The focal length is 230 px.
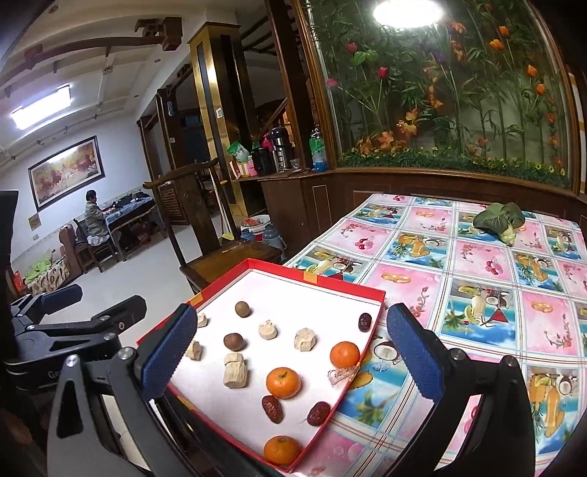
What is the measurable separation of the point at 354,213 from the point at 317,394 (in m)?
0.502

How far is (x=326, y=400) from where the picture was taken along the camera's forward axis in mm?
186

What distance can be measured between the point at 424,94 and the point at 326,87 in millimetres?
672

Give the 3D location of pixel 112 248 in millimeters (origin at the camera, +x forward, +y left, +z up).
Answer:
(2797, 2886, -113)

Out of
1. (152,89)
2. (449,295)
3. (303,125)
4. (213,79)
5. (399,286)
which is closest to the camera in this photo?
(449,295)

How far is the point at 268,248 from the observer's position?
1.152 metres

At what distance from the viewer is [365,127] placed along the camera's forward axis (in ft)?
4.252

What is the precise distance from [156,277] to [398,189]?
243.6 cm

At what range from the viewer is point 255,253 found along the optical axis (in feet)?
3.710

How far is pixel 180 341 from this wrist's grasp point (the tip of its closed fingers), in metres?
0.067

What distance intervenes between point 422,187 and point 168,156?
3.636m

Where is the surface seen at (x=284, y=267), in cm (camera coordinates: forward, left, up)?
(38.1, 1.2, -4.3)

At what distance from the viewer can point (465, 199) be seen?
0.988m

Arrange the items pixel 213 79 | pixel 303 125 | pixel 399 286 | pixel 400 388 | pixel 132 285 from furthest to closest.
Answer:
1. pixel 132 285
2. pixel 213 79
3. pixel 303 125
4. pixel 399 286
5. pixel 400 388

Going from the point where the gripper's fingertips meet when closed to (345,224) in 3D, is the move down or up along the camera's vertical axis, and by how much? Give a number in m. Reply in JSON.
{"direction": "up", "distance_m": 0.081}

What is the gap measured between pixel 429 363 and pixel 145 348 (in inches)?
4.31

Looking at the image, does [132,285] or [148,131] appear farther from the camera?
[148,131]

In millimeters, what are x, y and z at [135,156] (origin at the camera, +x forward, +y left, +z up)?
(3849, 3417, 1880)

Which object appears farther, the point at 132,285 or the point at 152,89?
the point at 152,89

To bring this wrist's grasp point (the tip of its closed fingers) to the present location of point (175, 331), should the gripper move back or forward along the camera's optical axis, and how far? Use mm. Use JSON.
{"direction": "back", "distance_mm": 46}

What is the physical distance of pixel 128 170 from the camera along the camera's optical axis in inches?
148.62

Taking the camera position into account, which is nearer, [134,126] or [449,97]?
[449,97]

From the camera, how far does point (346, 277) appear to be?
0.383m

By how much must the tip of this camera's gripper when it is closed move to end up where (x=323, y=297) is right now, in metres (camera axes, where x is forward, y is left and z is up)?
(0.206, -0.048, -0.048)

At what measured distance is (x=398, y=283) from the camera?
33.6 centimetres

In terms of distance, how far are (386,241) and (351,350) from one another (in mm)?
307

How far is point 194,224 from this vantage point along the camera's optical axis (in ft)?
3.708
